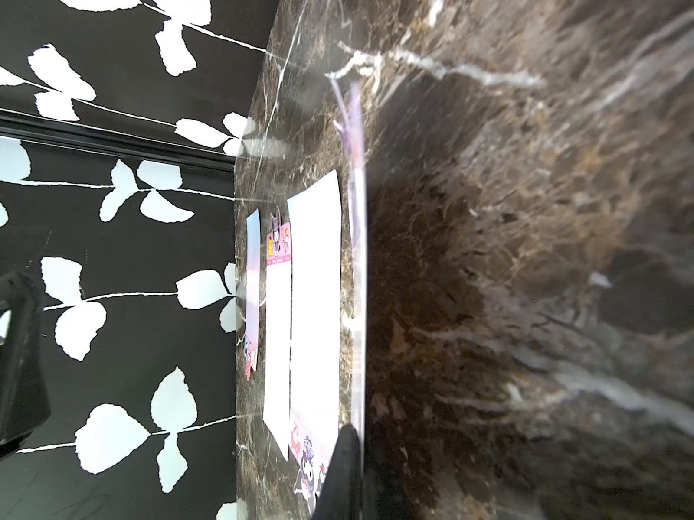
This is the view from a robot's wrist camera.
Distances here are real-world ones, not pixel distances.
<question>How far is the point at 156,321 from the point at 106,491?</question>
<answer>26.6 centimetres.</answer>
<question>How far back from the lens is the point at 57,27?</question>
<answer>39.3 centimetres.</answer>
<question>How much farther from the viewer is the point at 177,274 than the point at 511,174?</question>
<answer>52.1 centimetres.</answer>
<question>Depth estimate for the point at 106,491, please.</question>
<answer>49.3 centimetres.</answer>
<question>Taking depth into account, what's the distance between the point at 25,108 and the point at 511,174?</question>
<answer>76.2 centimetres.</answer>
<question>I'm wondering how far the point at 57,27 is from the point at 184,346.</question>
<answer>48.0 centimetres.</answer>
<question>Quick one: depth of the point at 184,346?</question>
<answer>58.6 centimetres.</answer>
